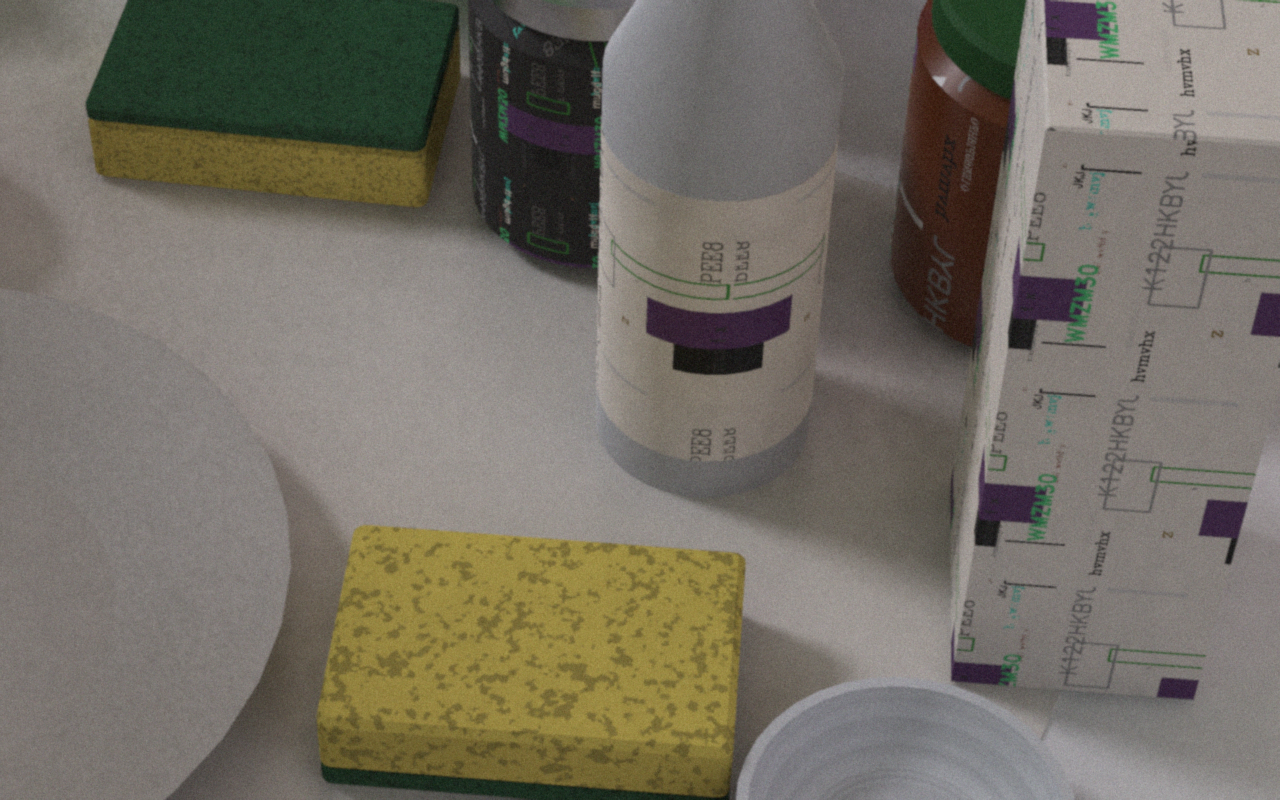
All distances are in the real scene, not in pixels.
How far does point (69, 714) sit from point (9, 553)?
0.059m

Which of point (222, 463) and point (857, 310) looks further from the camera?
point (857, 310)

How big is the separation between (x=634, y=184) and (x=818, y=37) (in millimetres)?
60

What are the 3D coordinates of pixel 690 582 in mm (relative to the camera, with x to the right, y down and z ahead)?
(13, 47, 709)

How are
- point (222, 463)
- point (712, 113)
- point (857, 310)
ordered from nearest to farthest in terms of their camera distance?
point (712, 113) < point (222, 463) < point (857, 310)

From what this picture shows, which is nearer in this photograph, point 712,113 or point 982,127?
point 712,113

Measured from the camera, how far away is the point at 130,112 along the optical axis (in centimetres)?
83.0

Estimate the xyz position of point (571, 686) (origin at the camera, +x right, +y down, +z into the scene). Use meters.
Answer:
(-0.017, 0.072, 0.684)

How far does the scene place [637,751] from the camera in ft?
2.208

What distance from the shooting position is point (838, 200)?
85.3 centimetres

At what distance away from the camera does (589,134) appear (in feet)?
2.569

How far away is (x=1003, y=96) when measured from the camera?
0.739 m

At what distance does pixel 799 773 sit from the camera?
687mm

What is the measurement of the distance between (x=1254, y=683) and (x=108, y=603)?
305 millimetres

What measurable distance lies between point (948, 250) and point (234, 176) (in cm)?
22.3

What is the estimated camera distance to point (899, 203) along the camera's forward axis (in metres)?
0.805

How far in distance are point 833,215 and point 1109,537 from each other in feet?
0.666

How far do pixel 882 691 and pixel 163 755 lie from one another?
180mm

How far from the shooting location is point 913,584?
745mm

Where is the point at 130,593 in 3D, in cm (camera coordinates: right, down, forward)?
(-13.5, 5.1, 72.8)

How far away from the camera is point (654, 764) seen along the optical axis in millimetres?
676

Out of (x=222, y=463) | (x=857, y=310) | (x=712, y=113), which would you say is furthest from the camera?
(x=857, y=310)
